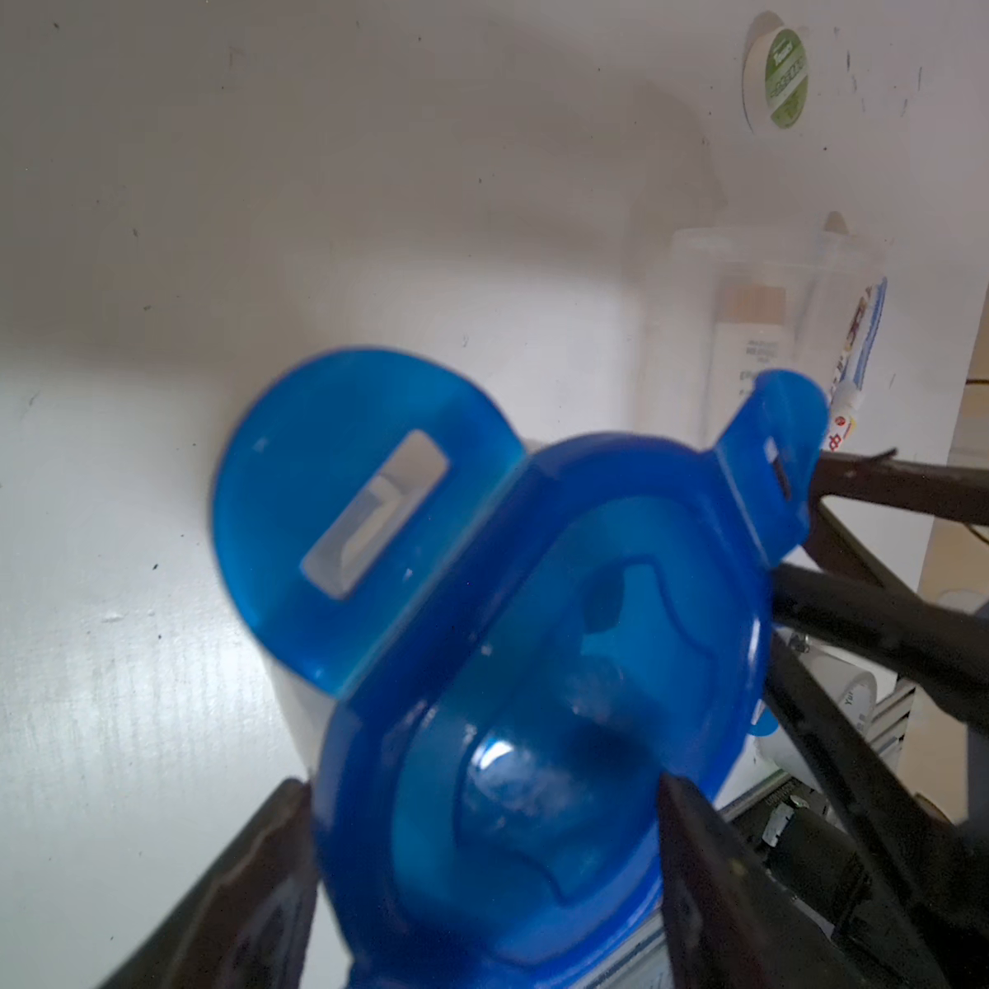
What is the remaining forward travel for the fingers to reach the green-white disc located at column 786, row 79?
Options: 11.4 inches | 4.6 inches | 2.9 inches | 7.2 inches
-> 11.4 inches
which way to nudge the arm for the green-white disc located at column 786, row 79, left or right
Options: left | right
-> right
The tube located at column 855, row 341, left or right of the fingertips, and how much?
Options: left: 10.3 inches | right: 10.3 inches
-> right: 10.3 inches
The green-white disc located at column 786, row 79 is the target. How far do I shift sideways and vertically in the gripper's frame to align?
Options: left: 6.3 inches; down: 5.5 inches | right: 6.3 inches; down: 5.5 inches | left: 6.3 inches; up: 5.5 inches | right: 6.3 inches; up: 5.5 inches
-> right: 6.3 inches; up: 5.5 inches
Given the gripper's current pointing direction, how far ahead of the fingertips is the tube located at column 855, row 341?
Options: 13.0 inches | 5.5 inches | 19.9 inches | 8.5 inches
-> 13.0 inches
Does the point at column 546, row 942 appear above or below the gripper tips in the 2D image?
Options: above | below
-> below
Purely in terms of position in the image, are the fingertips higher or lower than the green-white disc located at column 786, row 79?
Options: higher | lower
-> lower
